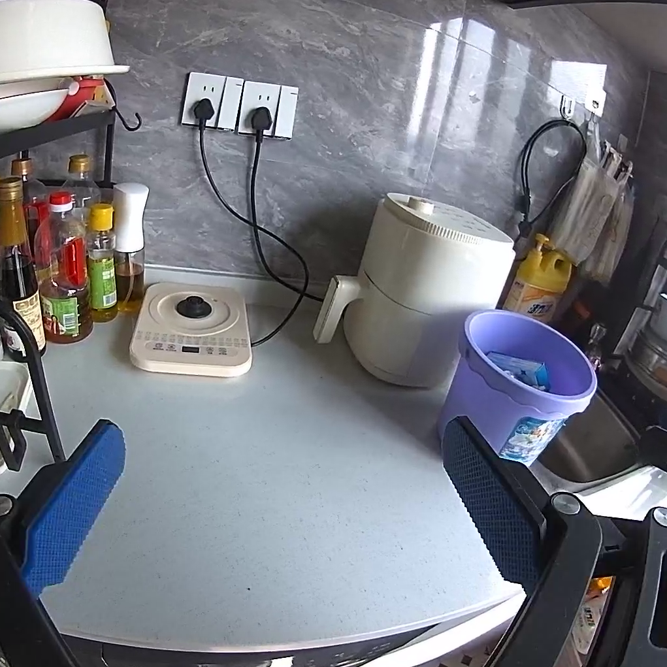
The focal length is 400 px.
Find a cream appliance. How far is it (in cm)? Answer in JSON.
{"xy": [436, 264], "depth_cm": 49.1}
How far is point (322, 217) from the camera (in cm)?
68.4
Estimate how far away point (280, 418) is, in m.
0.495
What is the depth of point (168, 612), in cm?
25.6
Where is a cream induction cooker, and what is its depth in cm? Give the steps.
Location: (192, 329)
Opposite edges: (136, 325), (249, 333)
Apparent size = √((249 − 136)² + (333 − 325)²) = 113 px
Real size ≈ 16.8 cm
Depth = focal length × real size / apparent size = 400 × 16.8 / 113 = 59.5 cm
